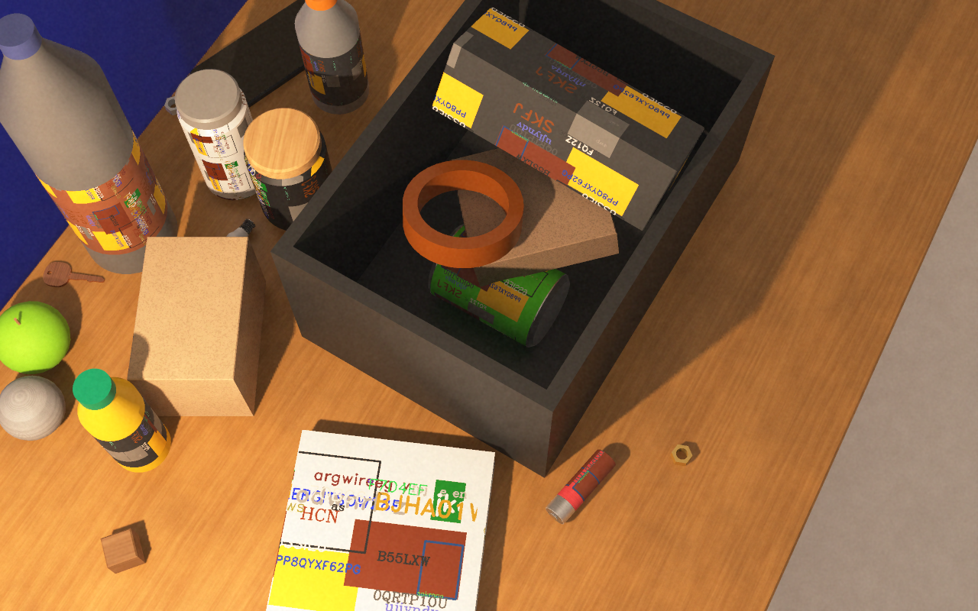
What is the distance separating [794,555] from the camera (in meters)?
1.644

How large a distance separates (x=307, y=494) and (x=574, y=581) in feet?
0.779

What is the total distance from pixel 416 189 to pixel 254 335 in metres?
0.210

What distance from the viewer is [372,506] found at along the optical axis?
1008mm

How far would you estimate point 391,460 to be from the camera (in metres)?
1.025

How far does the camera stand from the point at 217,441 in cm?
106.0

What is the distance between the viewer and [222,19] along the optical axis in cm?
165.3

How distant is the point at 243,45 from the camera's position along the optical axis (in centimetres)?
123.2

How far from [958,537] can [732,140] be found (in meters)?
0.877

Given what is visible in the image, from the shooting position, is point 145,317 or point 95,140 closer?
point 95,140

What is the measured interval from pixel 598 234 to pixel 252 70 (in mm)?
437

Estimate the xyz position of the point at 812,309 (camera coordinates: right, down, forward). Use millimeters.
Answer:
(301, 4, 1111)

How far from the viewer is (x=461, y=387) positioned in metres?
0.963

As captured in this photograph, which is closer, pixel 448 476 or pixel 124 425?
pixel 124 425

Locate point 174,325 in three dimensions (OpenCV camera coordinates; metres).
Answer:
(-0.266, 0.017, 1.008)

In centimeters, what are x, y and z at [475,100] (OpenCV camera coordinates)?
(-1.1, -17.1, 99.2)

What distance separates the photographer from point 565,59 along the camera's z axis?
0.998 m

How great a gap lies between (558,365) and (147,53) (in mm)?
766

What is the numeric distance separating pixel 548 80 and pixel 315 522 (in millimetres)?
415

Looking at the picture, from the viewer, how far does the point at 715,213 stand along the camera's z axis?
45.46 inches
